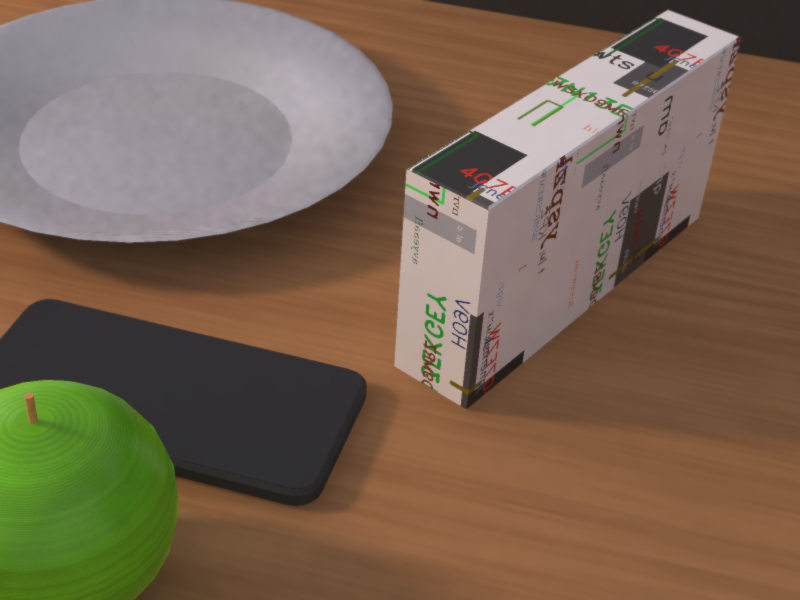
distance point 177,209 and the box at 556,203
19.1 cm
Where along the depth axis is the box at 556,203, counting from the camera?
47.3 cm
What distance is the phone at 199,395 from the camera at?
48.0 cm
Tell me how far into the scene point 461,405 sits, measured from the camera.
49.3 cm
